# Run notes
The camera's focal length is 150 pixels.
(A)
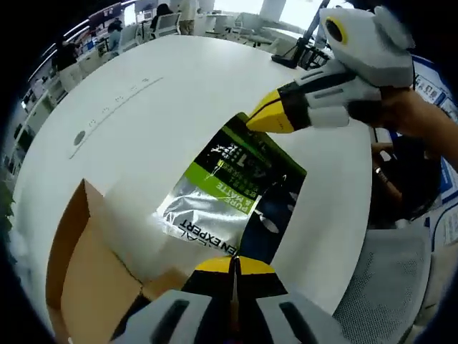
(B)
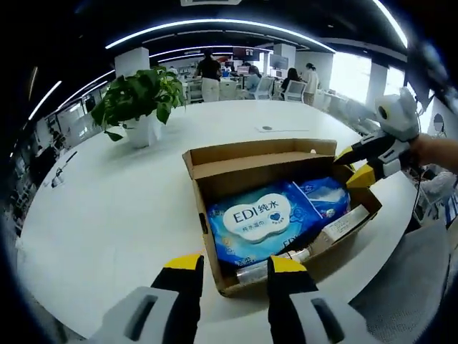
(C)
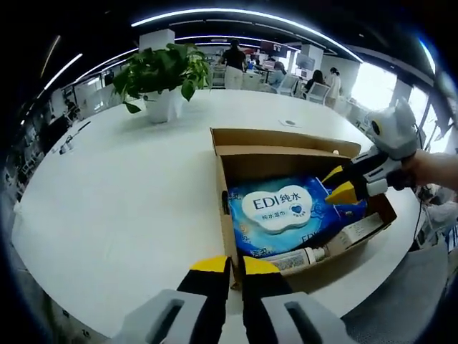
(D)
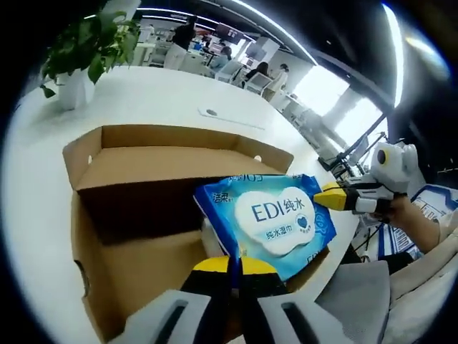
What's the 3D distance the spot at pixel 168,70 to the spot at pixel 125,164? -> About 85.7 centimeters.
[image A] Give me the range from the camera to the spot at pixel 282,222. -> About 14.4 centimeters.
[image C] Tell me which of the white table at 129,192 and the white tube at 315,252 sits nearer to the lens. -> The white tube.
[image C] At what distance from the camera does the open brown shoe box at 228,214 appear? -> About 14.0 centimeters.
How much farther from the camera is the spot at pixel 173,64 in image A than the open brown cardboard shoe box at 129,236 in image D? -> 14.8 centimeters.
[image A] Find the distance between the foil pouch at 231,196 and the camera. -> About 14.3 centimeters.
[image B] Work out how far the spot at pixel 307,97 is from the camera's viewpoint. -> About 271.9 centimeters.
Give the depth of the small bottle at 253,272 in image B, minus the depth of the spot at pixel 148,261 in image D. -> 2.4 centimeters.
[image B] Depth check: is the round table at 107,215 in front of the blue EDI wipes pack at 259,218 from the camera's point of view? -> No.
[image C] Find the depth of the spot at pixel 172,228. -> About 21.2 centimeters.
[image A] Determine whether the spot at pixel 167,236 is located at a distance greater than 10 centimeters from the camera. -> Yes.
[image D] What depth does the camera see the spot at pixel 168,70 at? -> About 62.3 centimeters.
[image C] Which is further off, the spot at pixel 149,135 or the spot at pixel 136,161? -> The spot at pixel 149,135.
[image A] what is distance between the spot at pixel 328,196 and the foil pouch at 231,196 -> About 17.0 centimeters.
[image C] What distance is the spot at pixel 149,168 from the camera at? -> About 30.0 centimeters.
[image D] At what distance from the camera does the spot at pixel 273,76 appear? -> About 256.0 centimeters.
